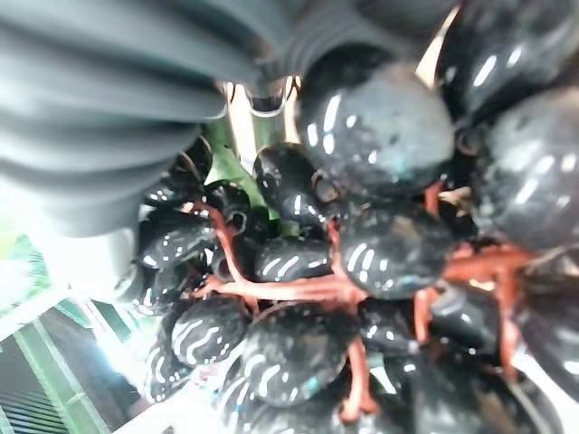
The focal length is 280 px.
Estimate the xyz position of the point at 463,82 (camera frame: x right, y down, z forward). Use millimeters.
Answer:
(29, -23, 45)

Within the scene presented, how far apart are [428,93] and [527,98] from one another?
0.044 feet

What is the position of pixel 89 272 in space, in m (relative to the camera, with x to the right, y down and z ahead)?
(-0.043, 0.010, 0.067)

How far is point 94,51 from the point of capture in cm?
3.8

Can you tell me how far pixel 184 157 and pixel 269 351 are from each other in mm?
58

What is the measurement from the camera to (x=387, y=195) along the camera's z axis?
0.053m

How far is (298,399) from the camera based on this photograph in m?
0.056

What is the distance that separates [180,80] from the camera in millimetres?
47

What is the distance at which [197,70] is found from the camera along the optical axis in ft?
0.149

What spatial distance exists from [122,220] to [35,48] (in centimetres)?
3.3

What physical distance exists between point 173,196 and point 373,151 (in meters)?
0.054

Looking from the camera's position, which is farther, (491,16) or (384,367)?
(384,367)

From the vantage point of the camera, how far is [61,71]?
0.123 feet

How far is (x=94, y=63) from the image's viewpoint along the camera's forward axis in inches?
1.52

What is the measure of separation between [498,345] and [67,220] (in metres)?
0.085

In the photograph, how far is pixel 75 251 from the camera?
0.203ft

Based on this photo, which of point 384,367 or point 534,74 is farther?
point 384,367

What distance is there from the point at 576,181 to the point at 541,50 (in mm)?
18

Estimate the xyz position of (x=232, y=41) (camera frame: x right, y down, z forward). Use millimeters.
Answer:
(-7, -30, 45)

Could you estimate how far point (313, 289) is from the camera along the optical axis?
2.56 inches
